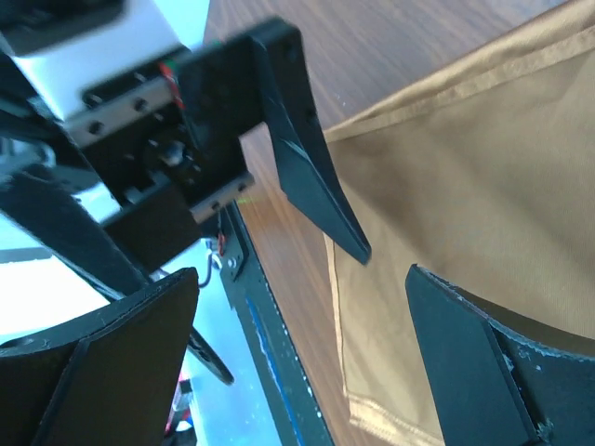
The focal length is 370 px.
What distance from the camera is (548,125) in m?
0.170

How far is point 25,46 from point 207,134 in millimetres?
73

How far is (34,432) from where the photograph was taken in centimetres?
6.4

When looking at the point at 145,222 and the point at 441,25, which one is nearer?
the point at 145,222

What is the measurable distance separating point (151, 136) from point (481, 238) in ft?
0.595

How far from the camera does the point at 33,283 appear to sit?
170.1 centimetres

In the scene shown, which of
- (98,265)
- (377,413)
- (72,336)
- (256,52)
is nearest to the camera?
(72,336)

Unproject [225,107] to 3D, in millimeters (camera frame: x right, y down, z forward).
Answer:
(-38, -58, 174)

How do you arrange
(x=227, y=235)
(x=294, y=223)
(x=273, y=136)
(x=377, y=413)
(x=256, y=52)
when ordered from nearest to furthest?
(x=256, y=52) < (x=273, y=136) < (x=377, y=413) < (x=294, y=223) < (x=227, y=235)

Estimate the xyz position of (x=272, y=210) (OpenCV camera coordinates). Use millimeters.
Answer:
(-37, -21, 422)

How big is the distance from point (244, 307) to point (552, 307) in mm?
393

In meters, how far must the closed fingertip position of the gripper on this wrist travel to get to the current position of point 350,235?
0.050

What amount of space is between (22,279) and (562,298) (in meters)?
2.086

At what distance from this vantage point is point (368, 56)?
26.7cm

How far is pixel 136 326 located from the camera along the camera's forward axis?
9.4cm

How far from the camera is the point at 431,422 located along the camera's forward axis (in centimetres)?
24.3

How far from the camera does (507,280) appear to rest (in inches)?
7.59

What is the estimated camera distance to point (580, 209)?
0.162 metres

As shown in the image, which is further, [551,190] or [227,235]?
[227,235]

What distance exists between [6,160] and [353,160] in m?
0.221

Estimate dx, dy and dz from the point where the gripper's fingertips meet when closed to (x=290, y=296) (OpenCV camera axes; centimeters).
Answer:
(-1.5, 5.7, 25.4)

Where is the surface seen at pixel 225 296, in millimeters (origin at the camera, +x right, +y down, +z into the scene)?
(-124, 106, 571)

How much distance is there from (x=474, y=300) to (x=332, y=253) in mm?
221

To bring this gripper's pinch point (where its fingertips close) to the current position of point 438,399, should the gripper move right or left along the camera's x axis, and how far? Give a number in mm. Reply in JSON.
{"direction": "right", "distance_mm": 44}

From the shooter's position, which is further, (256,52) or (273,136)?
(273,136)

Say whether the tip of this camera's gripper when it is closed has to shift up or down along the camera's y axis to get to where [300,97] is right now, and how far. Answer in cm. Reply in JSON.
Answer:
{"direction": "up", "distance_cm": 8.1}

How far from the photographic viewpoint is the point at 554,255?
0.172m
